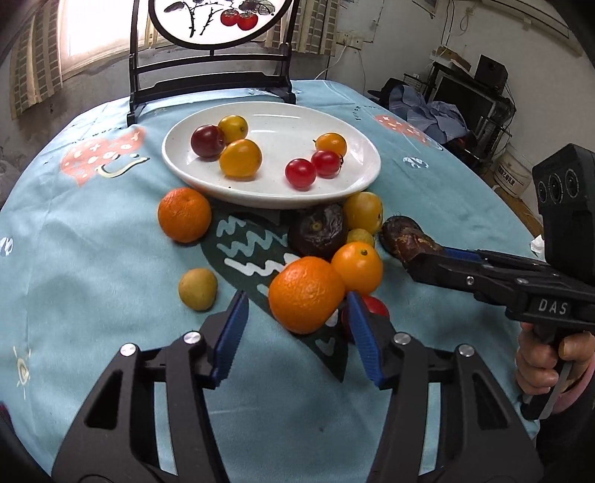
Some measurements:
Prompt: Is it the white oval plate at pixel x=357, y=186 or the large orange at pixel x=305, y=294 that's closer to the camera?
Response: The large orange

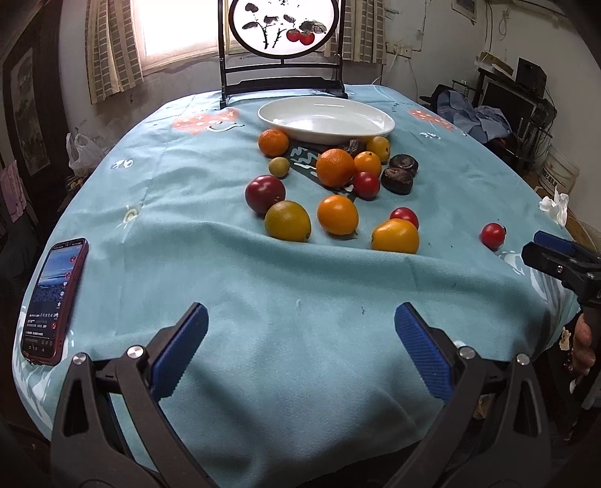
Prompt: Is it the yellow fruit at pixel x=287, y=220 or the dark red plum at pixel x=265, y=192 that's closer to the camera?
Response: The yellow fruit

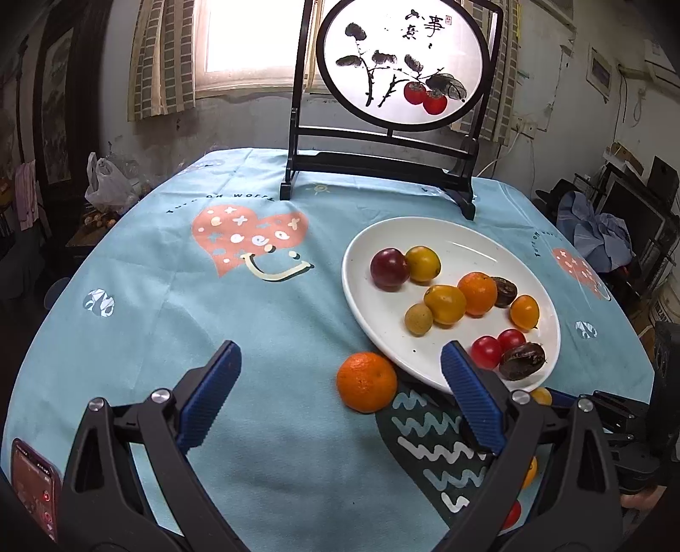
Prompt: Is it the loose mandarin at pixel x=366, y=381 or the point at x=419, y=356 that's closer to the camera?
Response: The loose mandarin at pixel x=366, y=381

